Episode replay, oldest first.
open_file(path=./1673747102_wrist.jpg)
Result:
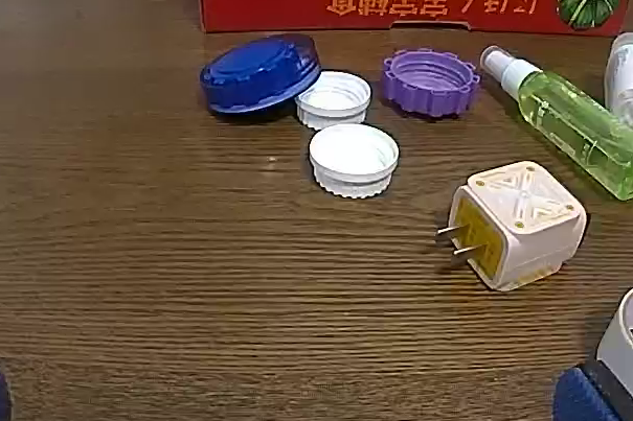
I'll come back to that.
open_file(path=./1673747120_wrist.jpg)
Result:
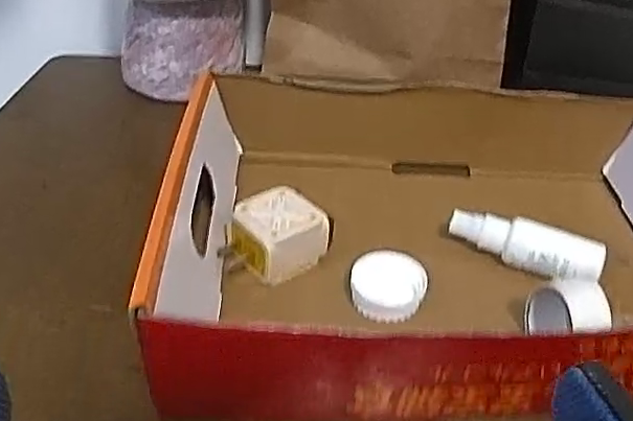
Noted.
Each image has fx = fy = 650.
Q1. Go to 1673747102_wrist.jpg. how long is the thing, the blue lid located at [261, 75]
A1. 6.5 cm

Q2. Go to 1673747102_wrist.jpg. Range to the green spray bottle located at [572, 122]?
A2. 30.7 cm

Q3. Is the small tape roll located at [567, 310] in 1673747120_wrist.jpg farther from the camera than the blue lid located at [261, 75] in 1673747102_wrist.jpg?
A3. nope

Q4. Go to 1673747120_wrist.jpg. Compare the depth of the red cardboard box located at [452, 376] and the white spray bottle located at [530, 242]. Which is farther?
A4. the white spray bottle

